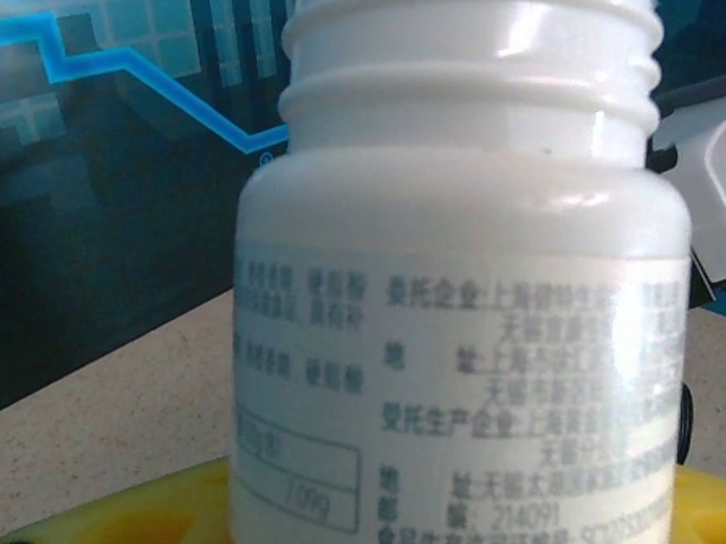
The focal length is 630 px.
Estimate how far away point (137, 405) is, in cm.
52.5
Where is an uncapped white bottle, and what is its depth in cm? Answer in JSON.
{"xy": [463, 268], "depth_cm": 4.7}
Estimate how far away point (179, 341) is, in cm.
59.9
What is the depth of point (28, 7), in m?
0.449
